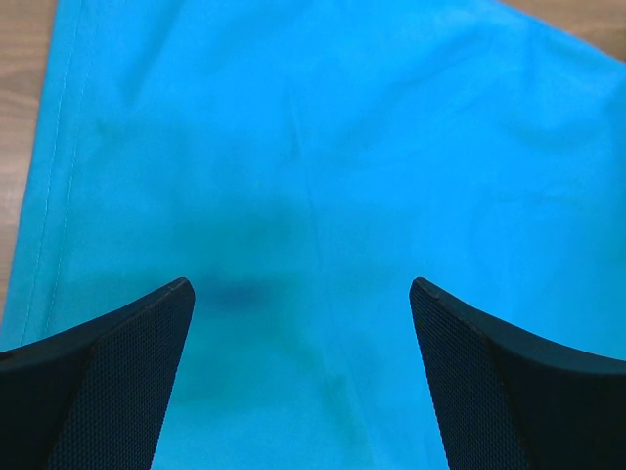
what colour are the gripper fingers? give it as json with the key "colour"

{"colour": "black"}

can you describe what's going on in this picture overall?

a piece of bright blue fabric is spread over a brownish surface, with some soft creases and a stitched edge down the left side. two dark, textured gripper fingers reach in from the bottom corners, and they aren't holding anything between them.

Side offset from my fingertips to the hem at [49, 196]? No need to be exact. Tell me briefly.

119mm left, more or less.

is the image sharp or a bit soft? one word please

soft

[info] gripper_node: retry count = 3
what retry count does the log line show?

3 retries

Give me the depth of the hem at [49, 196]. No need to be exact. Tell me briefly.

It's roughly 178mm from the lens.

